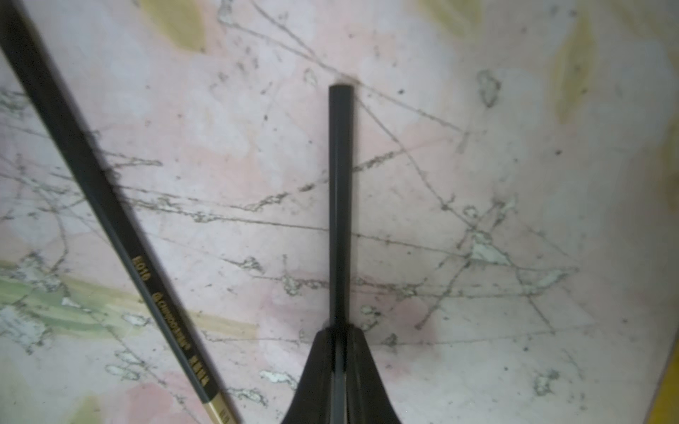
<question>distance pixel (598, 163) and pixel (477, 273)
In centimeters, please.</question>
<answer>4.8</answer>
<question>From the viewpoint of this shot, is pixel (540, 207) under 20cm away? (yes/no)</question>
<answer>Yes.</answer>
<question>Depth of pixel (242, 271) from the viewer (centimeters)?</question>
<answer>9.1</answer>
